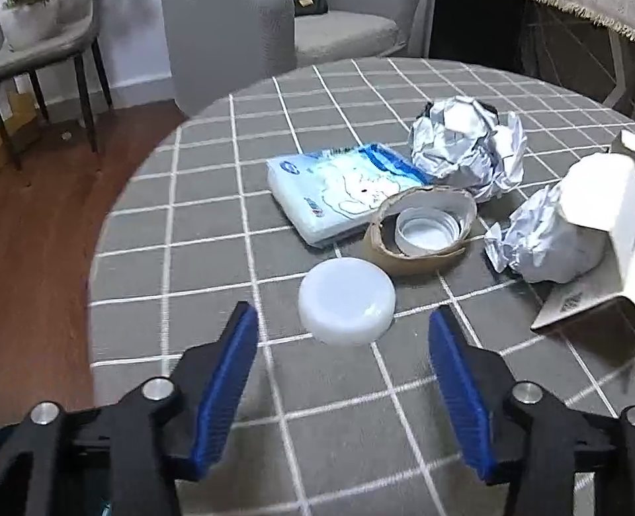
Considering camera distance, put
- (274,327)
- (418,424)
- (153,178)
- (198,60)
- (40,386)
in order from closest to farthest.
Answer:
1. (418,424)
2. (274,327)
3. (153,178)
4. (40,386)
5. (198,60)

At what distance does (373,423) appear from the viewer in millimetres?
133

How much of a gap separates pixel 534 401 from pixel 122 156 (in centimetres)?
139.0

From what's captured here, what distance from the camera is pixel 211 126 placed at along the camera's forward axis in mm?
278

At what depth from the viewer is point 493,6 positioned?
129.9 centimetres

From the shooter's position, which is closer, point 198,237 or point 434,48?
point 198,237

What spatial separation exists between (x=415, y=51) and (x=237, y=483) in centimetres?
166.2

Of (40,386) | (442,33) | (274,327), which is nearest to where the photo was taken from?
(274,327)

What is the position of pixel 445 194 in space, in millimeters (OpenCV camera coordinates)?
(61, -29, 185)

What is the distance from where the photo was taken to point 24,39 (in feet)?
2.891

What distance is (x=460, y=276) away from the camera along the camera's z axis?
7.07 inches

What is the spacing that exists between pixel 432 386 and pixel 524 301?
63mm

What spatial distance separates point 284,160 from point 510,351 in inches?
5.66

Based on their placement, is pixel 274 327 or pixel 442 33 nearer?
pixel 274 327

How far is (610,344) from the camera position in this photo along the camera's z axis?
0.479 ft

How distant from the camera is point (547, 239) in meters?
0.146

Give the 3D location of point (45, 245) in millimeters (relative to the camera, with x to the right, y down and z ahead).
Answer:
(-735, -10, 923)

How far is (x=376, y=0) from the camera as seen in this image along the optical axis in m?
1.097

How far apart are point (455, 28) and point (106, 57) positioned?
1.412 metres

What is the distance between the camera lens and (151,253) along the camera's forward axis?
19.0cm

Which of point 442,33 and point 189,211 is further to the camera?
point 442,33

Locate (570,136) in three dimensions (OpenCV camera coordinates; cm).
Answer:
(21.0, -9.6, 27.9)

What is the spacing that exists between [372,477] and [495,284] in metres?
0.104
